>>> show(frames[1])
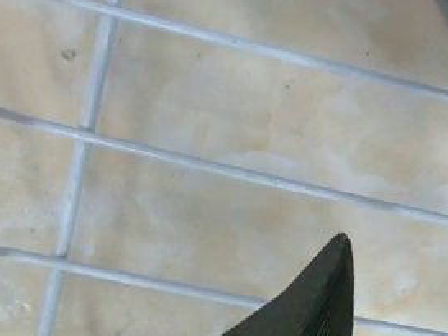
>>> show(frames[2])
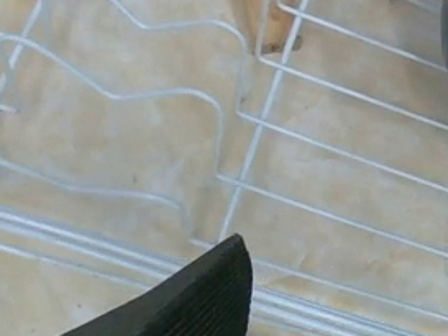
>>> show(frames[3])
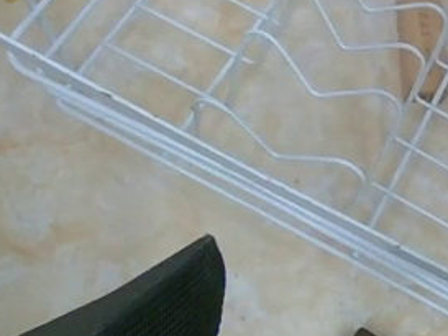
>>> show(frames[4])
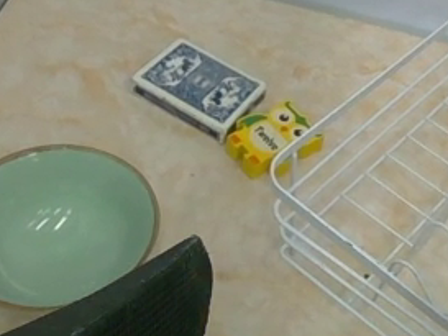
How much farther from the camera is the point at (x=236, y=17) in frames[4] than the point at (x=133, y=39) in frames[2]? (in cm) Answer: 32.1cm
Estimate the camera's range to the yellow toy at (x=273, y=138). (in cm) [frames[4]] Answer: 58.0cm
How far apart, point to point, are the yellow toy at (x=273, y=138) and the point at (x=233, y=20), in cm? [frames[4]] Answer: 16.2cm
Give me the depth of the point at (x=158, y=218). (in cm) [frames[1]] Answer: 20.4cm
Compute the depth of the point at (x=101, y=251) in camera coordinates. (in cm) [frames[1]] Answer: 20.7cm
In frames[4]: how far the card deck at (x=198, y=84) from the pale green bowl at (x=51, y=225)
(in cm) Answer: 17.0cm
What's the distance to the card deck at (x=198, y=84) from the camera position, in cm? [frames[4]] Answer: 61.0cm
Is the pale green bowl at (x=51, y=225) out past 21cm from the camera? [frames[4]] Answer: yes
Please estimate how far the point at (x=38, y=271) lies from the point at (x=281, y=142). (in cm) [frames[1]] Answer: 7.3cm
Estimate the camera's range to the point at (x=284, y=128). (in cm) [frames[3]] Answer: 41.3cm
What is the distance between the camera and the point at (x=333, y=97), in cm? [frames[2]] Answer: 36.6cm
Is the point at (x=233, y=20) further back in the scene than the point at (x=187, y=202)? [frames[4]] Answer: yes
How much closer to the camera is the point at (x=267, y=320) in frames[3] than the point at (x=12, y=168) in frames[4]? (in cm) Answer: 12.6cm
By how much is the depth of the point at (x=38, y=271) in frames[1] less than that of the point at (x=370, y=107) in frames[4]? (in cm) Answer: 42.3cm
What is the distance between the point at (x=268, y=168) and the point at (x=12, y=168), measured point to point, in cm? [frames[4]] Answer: 18.2cm
